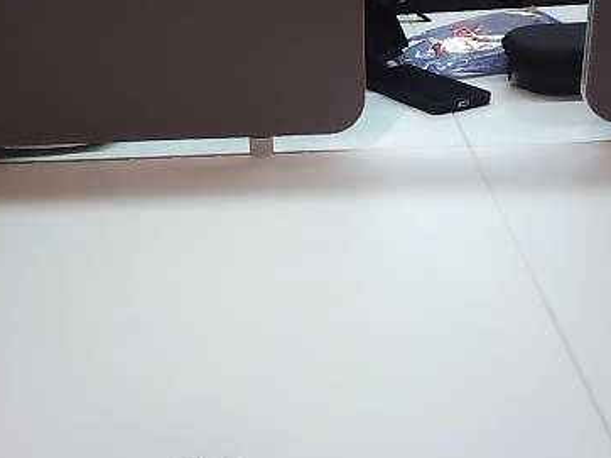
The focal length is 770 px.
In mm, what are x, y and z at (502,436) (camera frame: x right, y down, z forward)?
(92, 97, 367)

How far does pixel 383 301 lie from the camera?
48.2 cm

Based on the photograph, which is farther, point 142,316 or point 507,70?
point 507,70

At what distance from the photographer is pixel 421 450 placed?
0.36 metres

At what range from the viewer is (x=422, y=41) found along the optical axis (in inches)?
39.99

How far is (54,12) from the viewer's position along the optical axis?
26.20 inches

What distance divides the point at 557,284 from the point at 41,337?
32.1 cm

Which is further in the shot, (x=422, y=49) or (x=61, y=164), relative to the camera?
(x=422, y=49)

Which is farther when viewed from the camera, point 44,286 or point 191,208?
point 191,208

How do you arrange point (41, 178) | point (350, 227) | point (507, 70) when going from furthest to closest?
point (507, 70) → point (41, 178) → point (350, 227)

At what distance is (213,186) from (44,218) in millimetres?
144

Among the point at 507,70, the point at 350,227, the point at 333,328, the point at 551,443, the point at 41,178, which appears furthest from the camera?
the point at 507,70

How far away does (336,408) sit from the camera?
15.44 inches

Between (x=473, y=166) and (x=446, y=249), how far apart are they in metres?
0.16

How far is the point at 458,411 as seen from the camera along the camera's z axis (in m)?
0.39

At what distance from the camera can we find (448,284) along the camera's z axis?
1.633 feet

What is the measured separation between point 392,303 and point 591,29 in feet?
1.12

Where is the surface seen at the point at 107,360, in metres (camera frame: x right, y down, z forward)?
(-0.113, 0.075, 0.439)

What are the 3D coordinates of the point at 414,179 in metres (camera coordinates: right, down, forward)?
(0.093, -0.042, 0.659)

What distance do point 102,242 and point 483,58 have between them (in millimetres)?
572

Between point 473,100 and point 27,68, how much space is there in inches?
18.07

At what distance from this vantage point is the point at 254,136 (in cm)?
71.4

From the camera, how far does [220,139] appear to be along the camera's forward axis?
30.36 inches
